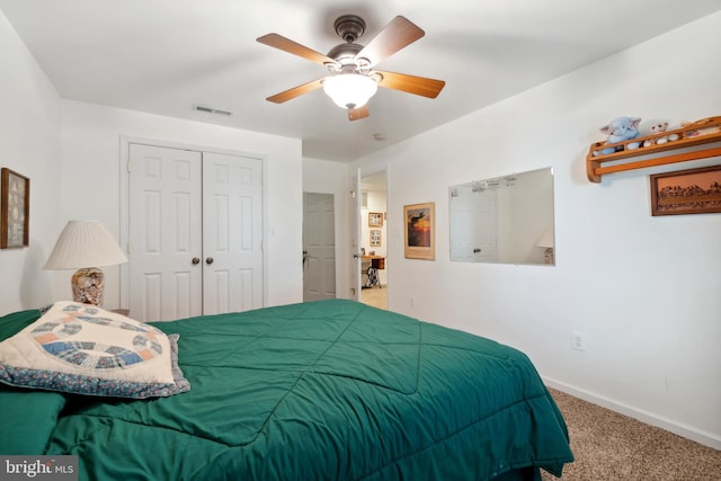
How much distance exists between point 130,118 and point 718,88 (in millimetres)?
4371

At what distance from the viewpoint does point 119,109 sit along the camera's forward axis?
3.08 m

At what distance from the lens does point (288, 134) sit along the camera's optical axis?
388 centimetres

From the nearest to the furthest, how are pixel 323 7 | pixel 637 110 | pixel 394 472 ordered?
pixel 394 472
pixel 323 7
pixel 637 110

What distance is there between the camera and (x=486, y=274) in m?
3.09

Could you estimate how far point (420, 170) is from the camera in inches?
152

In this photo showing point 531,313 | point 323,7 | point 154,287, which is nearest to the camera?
point 323,7

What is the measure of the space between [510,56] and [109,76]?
9.57 ft

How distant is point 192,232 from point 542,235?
332cm

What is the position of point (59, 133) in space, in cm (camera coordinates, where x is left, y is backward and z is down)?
(257, -281, -91)

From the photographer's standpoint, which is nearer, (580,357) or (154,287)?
(580,357)

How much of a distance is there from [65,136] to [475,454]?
3.80 m

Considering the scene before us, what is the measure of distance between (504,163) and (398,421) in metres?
2.58

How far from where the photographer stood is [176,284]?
3.34 m

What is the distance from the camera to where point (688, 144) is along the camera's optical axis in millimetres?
1849

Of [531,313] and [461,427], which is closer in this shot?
[461,427]

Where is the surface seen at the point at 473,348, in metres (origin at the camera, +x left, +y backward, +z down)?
(-0.49, -1.42, 0.47)

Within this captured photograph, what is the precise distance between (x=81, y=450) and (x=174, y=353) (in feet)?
1.83

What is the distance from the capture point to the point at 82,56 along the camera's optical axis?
2.23 m

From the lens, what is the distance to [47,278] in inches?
102

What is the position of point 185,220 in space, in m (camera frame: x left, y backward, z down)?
(1.81, -3.40, -0.21)

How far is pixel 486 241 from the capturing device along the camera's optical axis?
124 inches

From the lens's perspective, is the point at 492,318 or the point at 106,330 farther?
the point at 492,318
